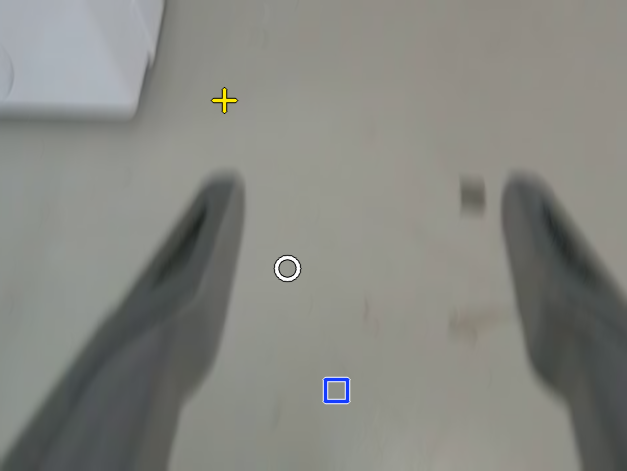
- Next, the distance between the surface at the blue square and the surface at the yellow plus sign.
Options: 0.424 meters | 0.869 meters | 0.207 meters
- 0.207 meters
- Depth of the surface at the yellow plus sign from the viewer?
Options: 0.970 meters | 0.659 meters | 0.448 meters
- 0.448 meters
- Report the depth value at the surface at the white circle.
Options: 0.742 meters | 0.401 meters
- 0.401 meters
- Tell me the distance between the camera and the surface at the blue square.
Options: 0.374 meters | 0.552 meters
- 0.374 meters
